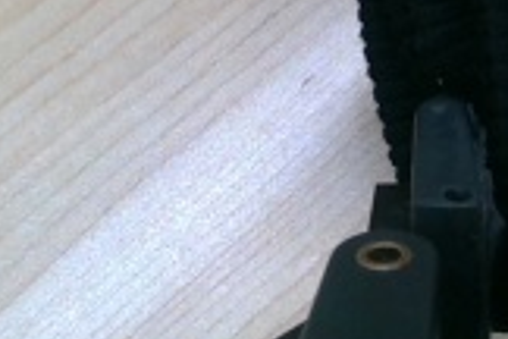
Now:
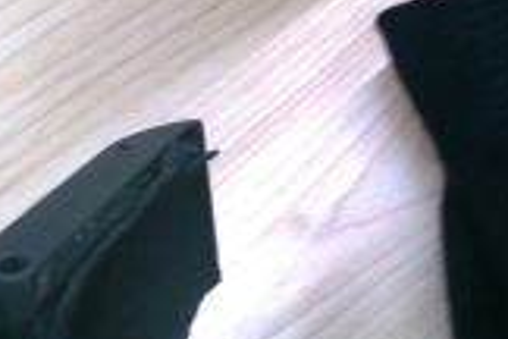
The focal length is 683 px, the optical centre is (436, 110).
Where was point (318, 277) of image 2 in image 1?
out of view
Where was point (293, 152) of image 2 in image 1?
hidden
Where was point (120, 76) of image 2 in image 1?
[308, 3]
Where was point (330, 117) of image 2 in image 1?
out of view
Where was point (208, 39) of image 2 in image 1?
out of view
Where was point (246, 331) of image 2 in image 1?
hidden
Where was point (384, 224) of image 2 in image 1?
out of view
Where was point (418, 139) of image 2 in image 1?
out of view
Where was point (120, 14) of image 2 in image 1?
out of view
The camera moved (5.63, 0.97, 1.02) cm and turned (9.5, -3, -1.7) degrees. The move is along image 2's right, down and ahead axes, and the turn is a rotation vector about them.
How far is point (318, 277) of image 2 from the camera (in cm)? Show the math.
Match in image 1: out of view, so can't triangulate
Depth ≈ 15.8 cm
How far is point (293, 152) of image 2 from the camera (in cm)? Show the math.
Match in image 1: hidden, so can't triangulate
Depth ≈ 16.8 cm
